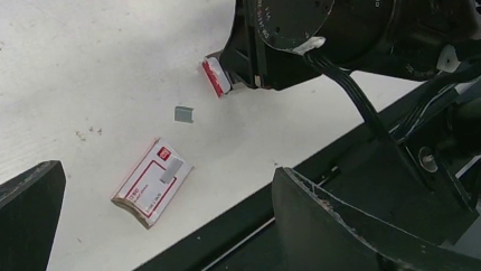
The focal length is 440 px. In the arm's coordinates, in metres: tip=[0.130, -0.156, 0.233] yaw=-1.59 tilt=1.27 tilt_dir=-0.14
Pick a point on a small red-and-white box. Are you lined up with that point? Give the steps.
Small red-and-white box: pixel (150, 187)
Spot straight below the gripper: (72, 237)
Gap right in the image ~ 0.058 m
Gap up in the image ~ 0.043 m
Image right, in the arm's axes = (cos(yaw), sin(yaw)) = (cos(-1.59), sin(-1.59)) = (-0.019, -1.000)
Image up, in the arm's axes = (-sin(yaw), cos(yaw)) = (1.000, -0.019)
Move = gap right * image right + gap up * image up = 0.058 * (-0.019, -1.000) + 0.043 * (1.000, -0.019) = (0.042, -0.059) m
Target = tip + move = (0.130, -0.156) + (0.042, -0.059) = (0.172, -0.215) m
Length of the move = sqrt(0.042**2 + (-0.059)**2) = 0.072 m
Lined up (within 0.02 m)? 0.072 >= 0.02, so no
